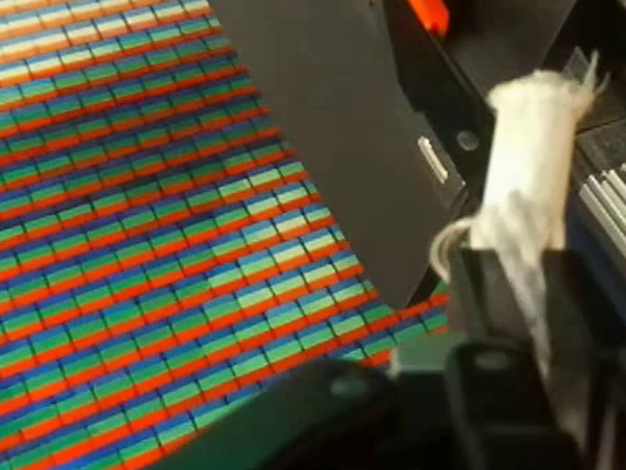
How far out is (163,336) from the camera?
1209mm

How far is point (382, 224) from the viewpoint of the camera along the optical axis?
51.3cm

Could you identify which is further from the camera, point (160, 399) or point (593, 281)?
point (160, 399)

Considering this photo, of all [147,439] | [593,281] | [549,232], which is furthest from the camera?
[147,439]

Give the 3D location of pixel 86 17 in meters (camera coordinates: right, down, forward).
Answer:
(-0.325, -0.314, 1.452)

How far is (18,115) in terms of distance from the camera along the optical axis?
134.8 centimetres

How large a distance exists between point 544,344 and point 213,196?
3.889ft

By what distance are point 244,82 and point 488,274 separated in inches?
51.23

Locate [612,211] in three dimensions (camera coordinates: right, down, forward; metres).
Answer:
(0.415, -0.032, 1.377)

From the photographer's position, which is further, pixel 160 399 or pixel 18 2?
pixel 18 2

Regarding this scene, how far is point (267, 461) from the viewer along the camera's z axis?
106 mm

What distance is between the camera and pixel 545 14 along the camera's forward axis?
0.348m

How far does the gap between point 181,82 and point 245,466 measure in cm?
134.3

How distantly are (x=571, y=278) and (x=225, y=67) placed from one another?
132.2cm

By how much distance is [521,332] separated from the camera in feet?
0.455

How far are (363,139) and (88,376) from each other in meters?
0.759

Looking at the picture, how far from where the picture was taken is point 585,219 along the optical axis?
141.8 centimetres

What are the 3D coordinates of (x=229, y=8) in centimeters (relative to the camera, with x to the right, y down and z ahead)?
(-5.1, -13.9, 61.4)

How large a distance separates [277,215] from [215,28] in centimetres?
33.4

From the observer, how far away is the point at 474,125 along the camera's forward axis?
1.184 ft

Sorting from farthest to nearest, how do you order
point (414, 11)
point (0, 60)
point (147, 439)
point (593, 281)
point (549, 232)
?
point (0, 60) > point (147, 439) > point (414, 11) > point (549, 232) > point (593, 281)

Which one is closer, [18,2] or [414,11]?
[414,11]

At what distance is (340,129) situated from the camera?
52.0cm
